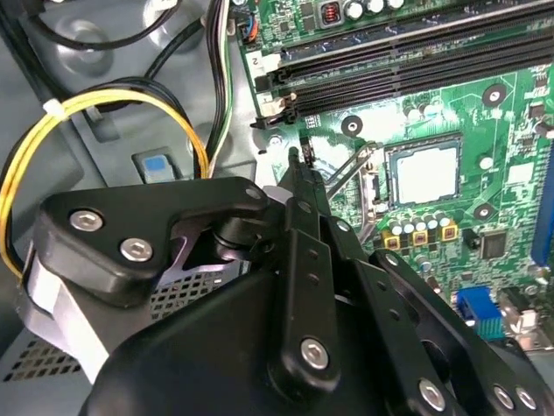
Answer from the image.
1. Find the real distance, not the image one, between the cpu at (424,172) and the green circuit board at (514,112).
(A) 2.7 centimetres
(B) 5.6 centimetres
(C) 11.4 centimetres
(B)
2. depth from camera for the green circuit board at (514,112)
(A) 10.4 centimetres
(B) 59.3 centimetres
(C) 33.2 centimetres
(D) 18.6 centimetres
(D)
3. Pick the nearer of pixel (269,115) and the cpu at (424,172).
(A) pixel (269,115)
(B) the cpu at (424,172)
(A)
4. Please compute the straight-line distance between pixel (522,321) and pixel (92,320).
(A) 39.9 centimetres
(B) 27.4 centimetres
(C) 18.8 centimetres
(B)
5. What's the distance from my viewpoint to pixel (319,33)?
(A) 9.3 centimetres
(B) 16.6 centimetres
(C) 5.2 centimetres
(B)
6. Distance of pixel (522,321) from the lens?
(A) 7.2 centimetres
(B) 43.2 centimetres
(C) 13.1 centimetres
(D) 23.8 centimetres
(D)
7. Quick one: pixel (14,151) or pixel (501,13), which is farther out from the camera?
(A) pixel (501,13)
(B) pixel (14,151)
(A)
